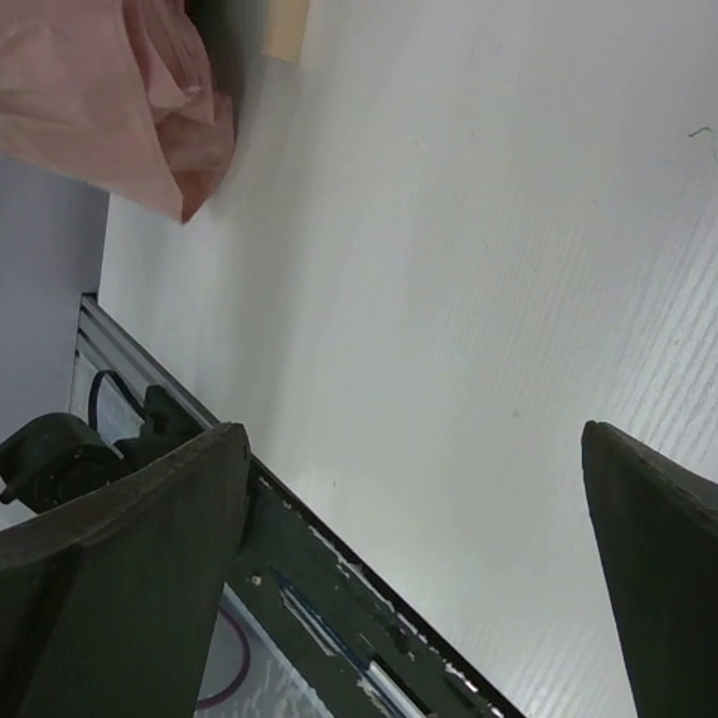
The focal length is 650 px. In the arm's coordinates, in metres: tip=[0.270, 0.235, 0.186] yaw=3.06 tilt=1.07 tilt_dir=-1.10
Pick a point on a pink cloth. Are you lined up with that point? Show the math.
Pink cloth: pixel (75, 81)
Where the gripper would land if lowered straight down: (697, 389)
Gap right in the image ~ -0.353 m
Gap up in the image ~ 0.188 m
Image right, in the arm's axes = (cos(yaw), sin(yaw)) = (cos(3.06), sin(3.06)) = (-0.997, 0.082)
Image up, in the arm's axes = (-sin(yaw), cos(yaw)) = (-0.082, -0.997)
Move = gap right * image right + gap up * image up = -0.353 * (-0.997, 0.082) + 0.188 * (-0.082, -0.997) = (0.337, -0.216) m
Goal = tip + move = (0.270, 0.235) + (0.337, -0.216) = (0.607, 0.019) m
Distance to move = sqrt(0.337**2 + (-0.216)**2) = 0.400 m
Lined up (within 0.02 m)? 0.400 >= 0.02, so no
